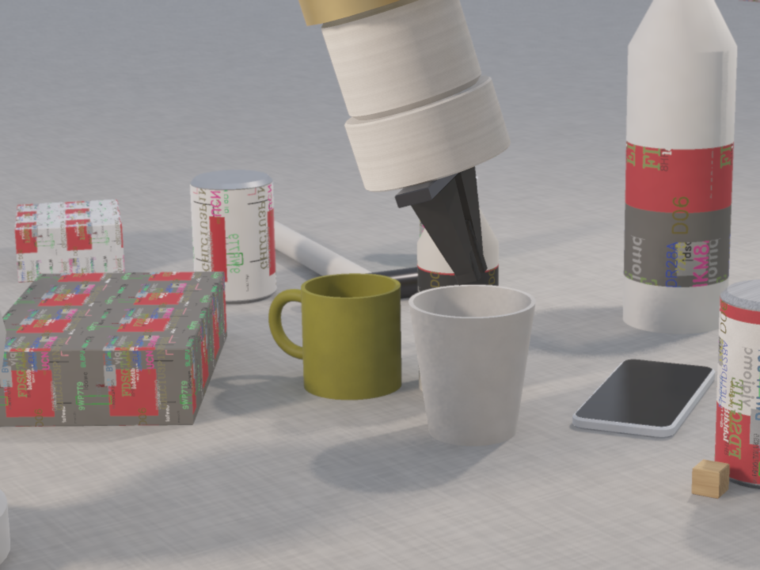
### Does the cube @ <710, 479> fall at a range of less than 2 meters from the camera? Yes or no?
yes

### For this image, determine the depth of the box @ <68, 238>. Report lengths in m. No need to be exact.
1.6 meters

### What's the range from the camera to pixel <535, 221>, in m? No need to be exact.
1.8 meters

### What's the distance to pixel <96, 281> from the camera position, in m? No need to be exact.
1.4 meters

